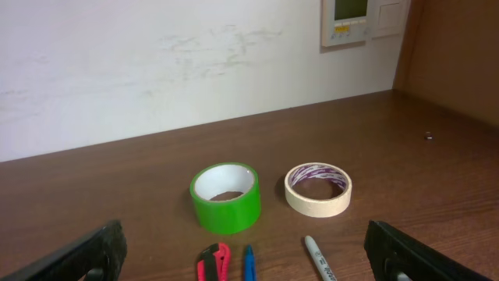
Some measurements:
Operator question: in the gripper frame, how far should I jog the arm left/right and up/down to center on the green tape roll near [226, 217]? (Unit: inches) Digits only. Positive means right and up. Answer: [-1.0, -5.5]
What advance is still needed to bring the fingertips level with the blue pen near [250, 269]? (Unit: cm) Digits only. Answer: 11.2
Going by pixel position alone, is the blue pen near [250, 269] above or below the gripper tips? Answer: below
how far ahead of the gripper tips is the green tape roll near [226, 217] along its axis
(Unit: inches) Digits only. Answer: 6.6
